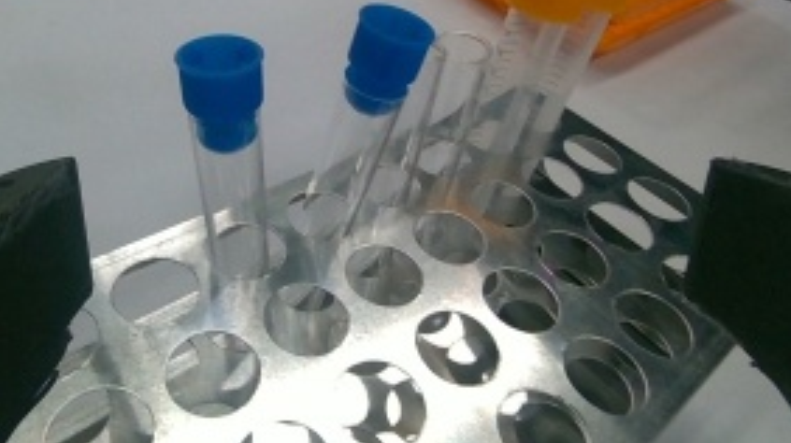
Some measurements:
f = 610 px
> Would moving the blue-capped tube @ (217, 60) left or right bring it to the horizontal centre of the image? Format: JSON
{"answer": "right"}
> Would a 34 millimeters gap between the fingers be wide enough for the blue-capped tube? Format: JSON
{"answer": true}
